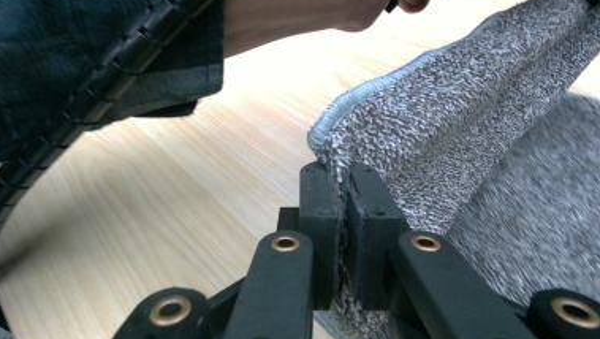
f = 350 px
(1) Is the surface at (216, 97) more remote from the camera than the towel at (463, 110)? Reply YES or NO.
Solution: YES
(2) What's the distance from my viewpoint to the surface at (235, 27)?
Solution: around 0.139 metres
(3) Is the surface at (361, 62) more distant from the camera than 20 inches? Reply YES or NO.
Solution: NO
